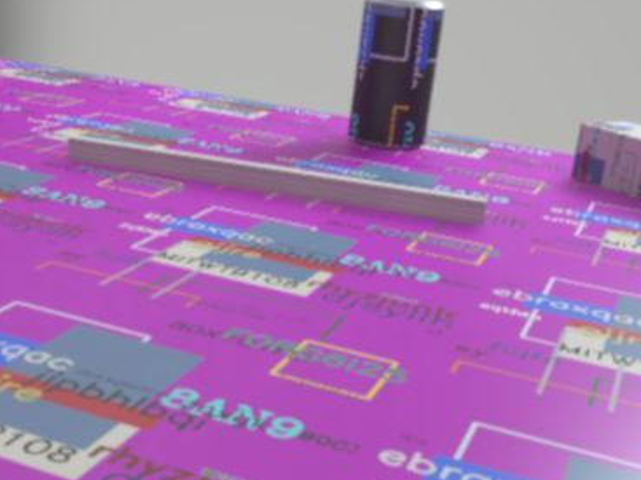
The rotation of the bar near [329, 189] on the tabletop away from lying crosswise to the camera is 11°.
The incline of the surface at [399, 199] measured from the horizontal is 90°.
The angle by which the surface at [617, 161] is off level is 90°.
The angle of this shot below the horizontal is 16°.
